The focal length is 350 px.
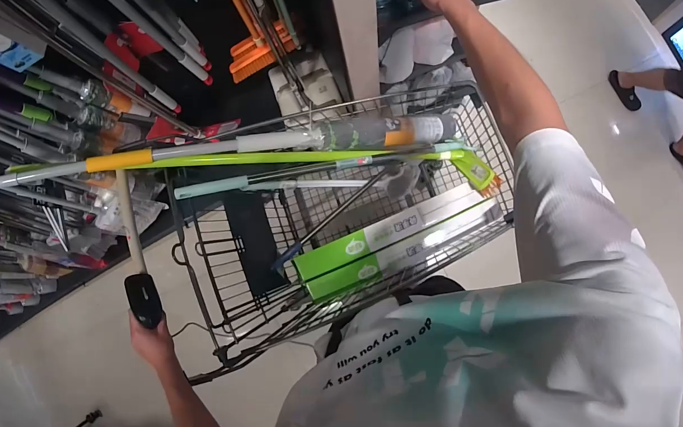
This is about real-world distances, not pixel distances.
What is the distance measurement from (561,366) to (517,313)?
69mm

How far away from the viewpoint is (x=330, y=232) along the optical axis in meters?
1.090

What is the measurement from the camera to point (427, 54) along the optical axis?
0.908 m

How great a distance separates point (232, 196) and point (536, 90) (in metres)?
0.723

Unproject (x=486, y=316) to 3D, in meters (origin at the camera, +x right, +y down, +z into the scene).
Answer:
(0.132, 0.099, 0.293)

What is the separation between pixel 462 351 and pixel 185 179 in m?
0.653

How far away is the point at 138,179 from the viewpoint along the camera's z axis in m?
1.054

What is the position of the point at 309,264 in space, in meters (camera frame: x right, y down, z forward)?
(-0.083, 0.132, 0.877)

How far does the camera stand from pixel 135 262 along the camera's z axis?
0.614 meters

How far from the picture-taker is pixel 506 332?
0.263 meters

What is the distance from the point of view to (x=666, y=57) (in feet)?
4.317

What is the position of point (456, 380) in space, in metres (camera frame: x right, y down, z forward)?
(0.093, 0.146, 0.258)

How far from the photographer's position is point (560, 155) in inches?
10.38

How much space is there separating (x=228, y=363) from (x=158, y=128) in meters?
0.805

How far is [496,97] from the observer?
35.0cm

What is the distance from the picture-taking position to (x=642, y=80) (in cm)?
120.0
